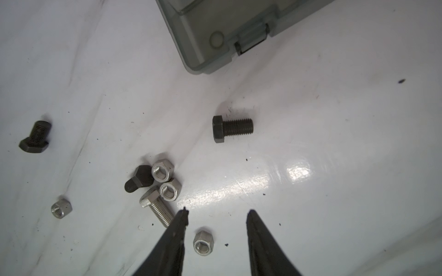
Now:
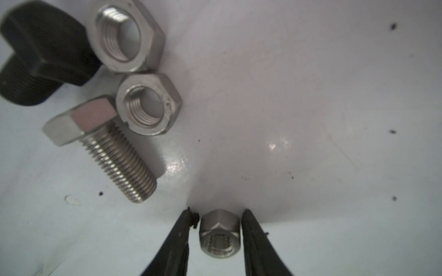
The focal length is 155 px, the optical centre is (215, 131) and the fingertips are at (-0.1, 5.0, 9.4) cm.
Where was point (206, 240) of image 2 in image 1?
[197, 246]
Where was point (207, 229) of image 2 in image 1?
[197, 240]
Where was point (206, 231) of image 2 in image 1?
[196, 241]
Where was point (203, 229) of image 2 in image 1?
[195, 240]
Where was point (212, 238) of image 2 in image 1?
[200, 246]
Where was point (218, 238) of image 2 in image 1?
[202, 245]
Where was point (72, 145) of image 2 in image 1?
[146, 207]
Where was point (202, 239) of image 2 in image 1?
[194, 245]
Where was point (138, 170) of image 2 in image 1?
[167, 213]
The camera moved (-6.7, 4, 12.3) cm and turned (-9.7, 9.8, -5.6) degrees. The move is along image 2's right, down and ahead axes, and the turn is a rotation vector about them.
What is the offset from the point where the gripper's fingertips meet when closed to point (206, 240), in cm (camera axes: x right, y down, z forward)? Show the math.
Same point in image 1: (197, 246)
Lens distortion: small
Without the rotation = (197, 246) rotated by (9.7, -9.8, 5.6) degrees = (163, 210)
Parallax in x = 163 - 206 = -43 px
Pixels from centre = 163 - 215 = -52 px
Depth = (focal length * move right - pixels from centre * move ahead) / parallax = (155 * (-6.7) - (-52) * 12.3) / (-43) = (-1038.5 - (-639.6)) / (-43) = -398.9 / (-43) = 9.3 cm
Right of the camera: about -0.5 cm
Down from the camera: about 6.2 cm
Offset = (right, down, depth) - fingertips = (-0.5, 6.2, 9.3) - (-0.1, 5.0, 9.4) = (-0.4, 1.2, -0.1) cm
Would the fingertips close on that exact spot? yes
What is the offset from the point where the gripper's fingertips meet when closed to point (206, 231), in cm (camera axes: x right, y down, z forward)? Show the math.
Same point in image 1: (196, 241)
Lens distortion: small
Without the rotation = (196, 241) rotated by (9.7, -9.8, 5.6) degrees = (162, 205)
Parallax in x = 162 - 206 = -44 px
Pixels from centre = 162 - 215 = -53 px
Depth = (focal length * move right - pixels from centre * move ahead) / parallax = (155 * (-6.7) - (-53) * 12.3) / (-44) = (-1038.5 - (-651.9)) / (-44) = -386.6 / (-44) = 8.8 cm
Right of the camera: about -0.5 cm
Down from the camera: about 5.4 cm
Offset = (right, down, depth) - fingertips = (-0.5, 5.4, 8.8) - (-0.1, 5.0, 9.4) = (-0.4, 0.4, -0.6) cm
Would the fingertips close on that exact spot? yes
